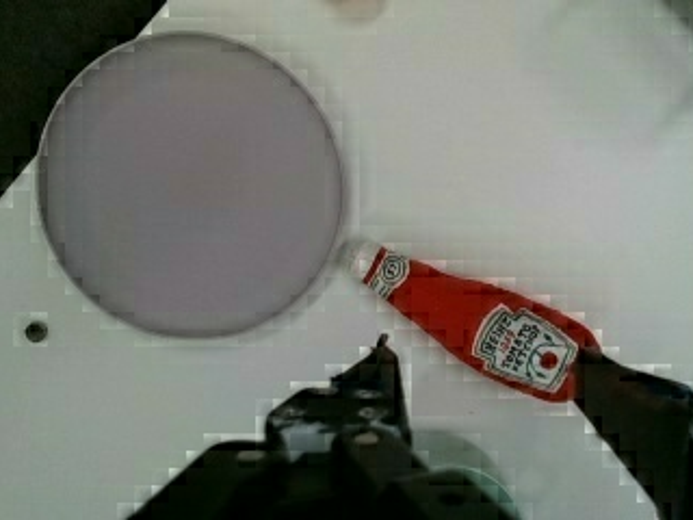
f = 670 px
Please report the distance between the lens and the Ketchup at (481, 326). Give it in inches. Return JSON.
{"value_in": 20.8}
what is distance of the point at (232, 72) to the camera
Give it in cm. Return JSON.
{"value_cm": 52.1}
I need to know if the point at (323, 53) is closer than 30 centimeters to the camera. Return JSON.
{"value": false}
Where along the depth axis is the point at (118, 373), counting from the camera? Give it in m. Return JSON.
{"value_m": 0.556}
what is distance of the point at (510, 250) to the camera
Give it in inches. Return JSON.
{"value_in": 22.3}
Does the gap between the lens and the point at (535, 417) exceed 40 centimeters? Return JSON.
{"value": true}
